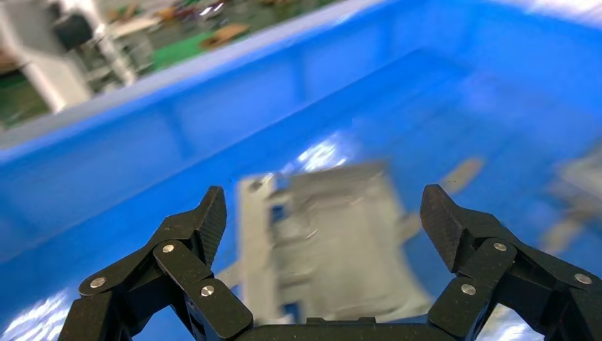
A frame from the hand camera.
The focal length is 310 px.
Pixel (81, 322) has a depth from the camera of 0.08 meters.
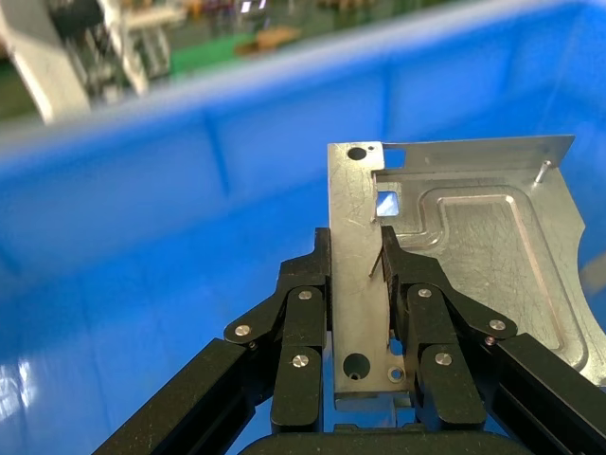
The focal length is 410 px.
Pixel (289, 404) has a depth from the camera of 0.09 meters.
